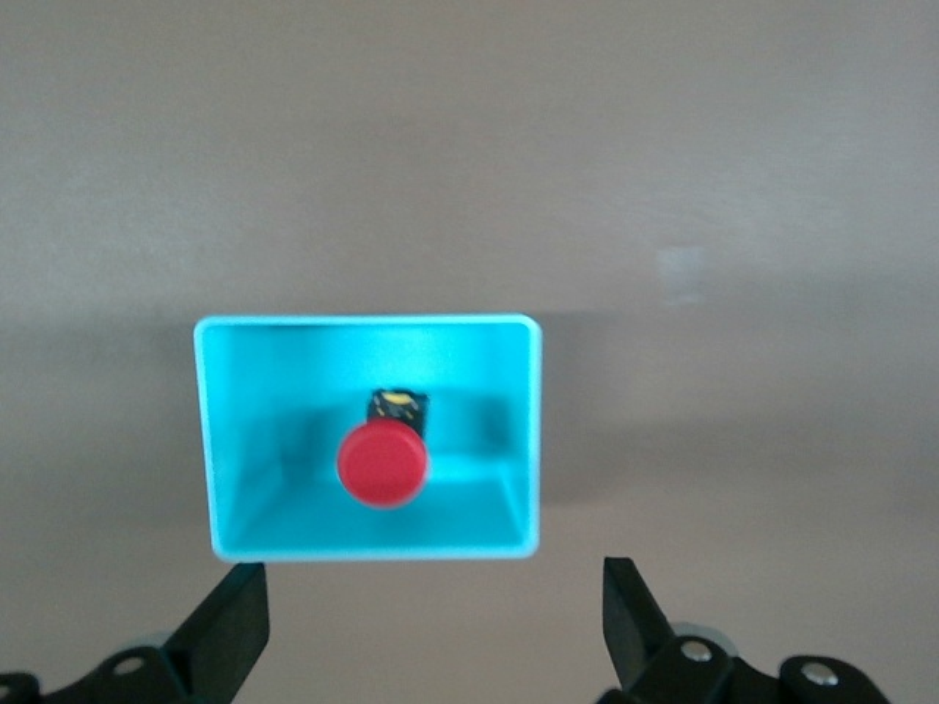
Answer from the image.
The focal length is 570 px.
width across the red button: 0.037 meters.
